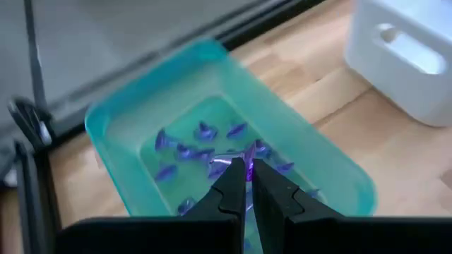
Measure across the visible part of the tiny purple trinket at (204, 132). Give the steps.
True size ≈ 2.2 cm
Opposite edges: (196, 129), (215, 137)
Apparent size = √((215 - 196)² + (137 - 129)²) = 21 px
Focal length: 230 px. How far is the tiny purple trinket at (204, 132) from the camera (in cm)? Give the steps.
Distance from the camera = focal length × true size / apparent size = 230 × 2.2 / 21 = 24.1 cm
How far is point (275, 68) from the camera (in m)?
0.26
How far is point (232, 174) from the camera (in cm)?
8.6
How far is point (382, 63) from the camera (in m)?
0.20
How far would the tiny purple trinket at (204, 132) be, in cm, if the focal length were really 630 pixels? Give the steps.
Distance from the camera = focal length × true size / apparent size = 630 × 2.2 / 21 = 66.0 cm
